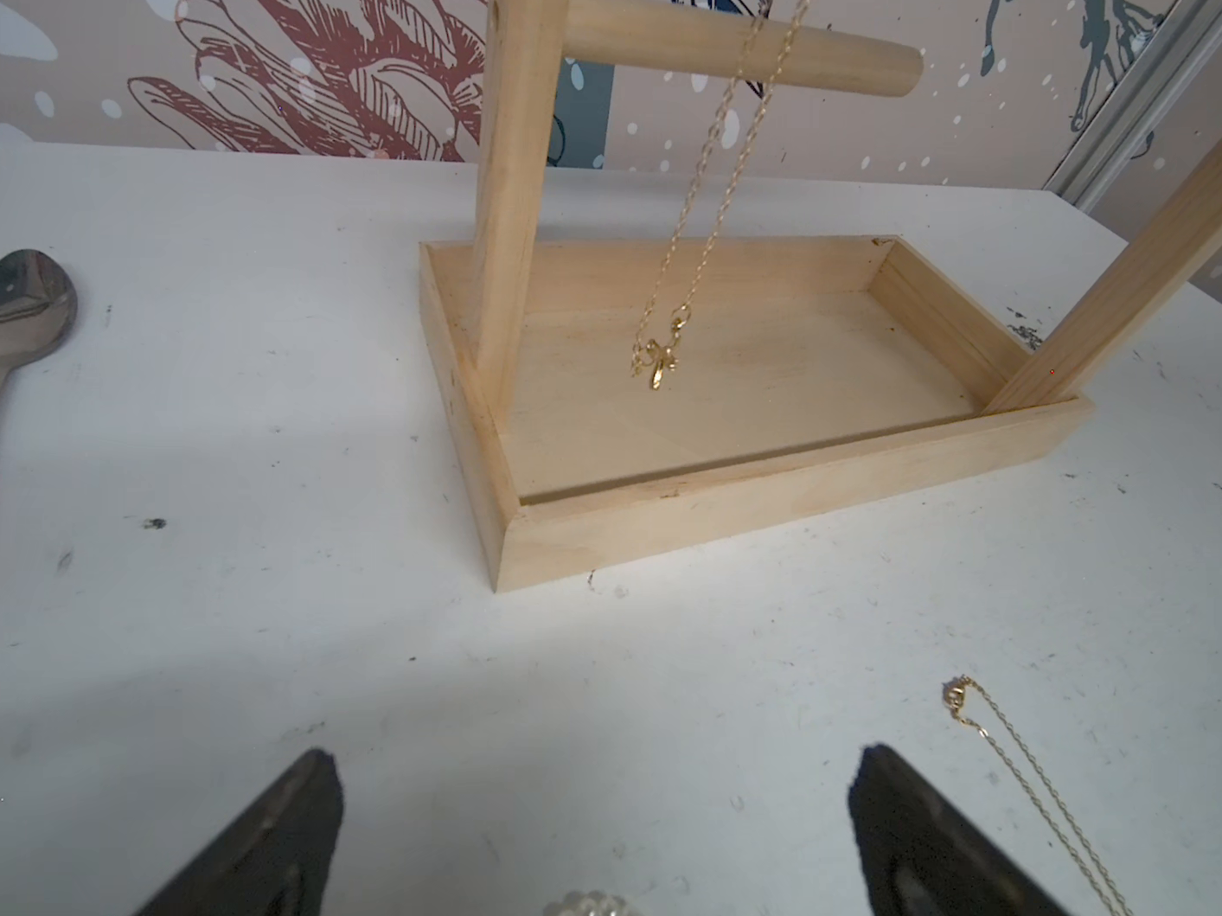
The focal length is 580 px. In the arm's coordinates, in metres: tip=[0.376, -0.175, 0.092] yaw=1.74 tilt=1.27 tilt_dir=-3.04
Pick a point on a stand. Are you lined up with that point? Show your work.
Stand: at (757, 510)
Where the gripper would land if it went straight down: (532, 883)
Gap right in the picture: about 0.077 m
Gap up in the picture: about 0.112 m
Picture right, in the arm's axes = (cos(yaw), sin(yaw)) = (cos(1.74), sin(1.74)) = (-0.168, 0.986)
Picture up, in the arm's axes = (-sin(yaw), cos(yaw)) = (-0.986, -0.168)
Move = gap right * picture right + gap up * picture up = 0.077 * (-0.168, 0.986) + 0.112 * (-0.986, -0.168) = (-0.123, 0.057) m
Goal = tip + move = (0.376, -0.175) + (-0.123, 0.057) = (0.253, -0.118) m
Length of the move = sqrt((-0.123)^2 + 0.057^2) = 0.136 m
Lined up (within 0.02 m)? 0.136 >= 0.02, so no
